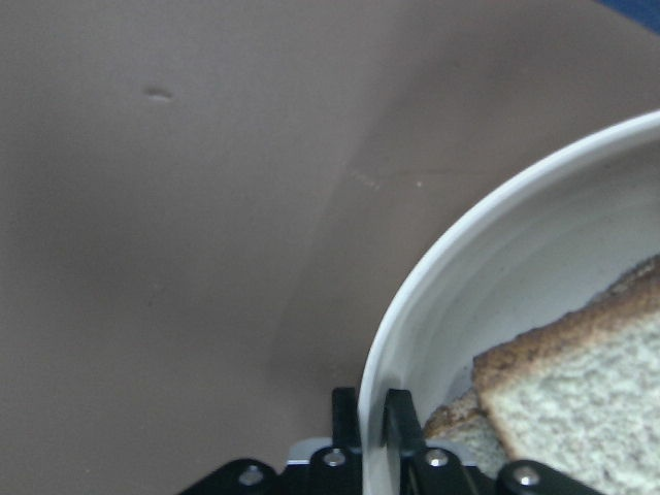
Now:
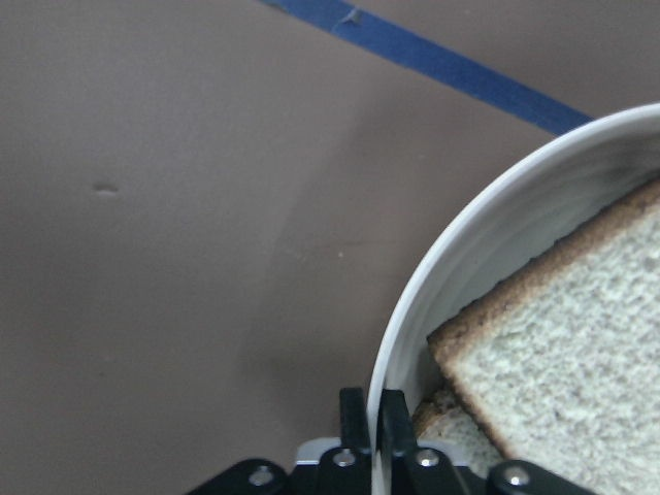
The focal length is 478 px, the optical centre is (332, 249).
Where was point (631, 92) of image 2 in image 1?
out of view
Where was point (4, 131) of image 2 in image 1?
[47, 19]
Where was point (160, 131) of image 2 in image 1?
[222, 26]
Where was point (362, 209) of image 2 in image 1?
[448, 132]
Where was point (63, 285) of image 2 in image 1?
[110, 202]
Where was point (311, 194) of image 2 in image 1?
[391, 110]
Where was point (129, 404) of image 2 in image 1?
[177, 338]
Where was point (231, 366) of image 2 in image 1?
[288, 303]
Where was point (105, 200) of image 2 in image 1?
[158, 107]
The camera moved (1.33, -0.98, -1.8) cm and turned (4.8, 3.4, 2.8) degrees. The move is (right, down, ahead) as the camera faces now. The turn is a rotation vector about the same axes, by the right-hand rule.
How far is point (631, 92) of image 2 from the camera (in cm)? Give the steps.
Same point in image 1: out of view, so can't triangulate
Estimated depth: about 15.9 cm
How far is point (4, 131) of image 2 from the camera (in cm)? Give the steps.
Same point in image 1: (47, 19)
Lens distortion: small
Corrected for the turn = (47, 19) rotated by (-4.8, -3.4, -2.8) degrees = (8, 74)
Parallax in y = 74 - 131 = -57 px
Pixels from centre = 74 - 249 = -175 px
Depth = (focal length * move down - pixels from centre * move ahead) / parallax = (478 * (-0.98) - (-175) * (-1.8)) / (-57) = (-468.44 - 315) / (-57) = -783.44 / (-57) = 13.7 cm
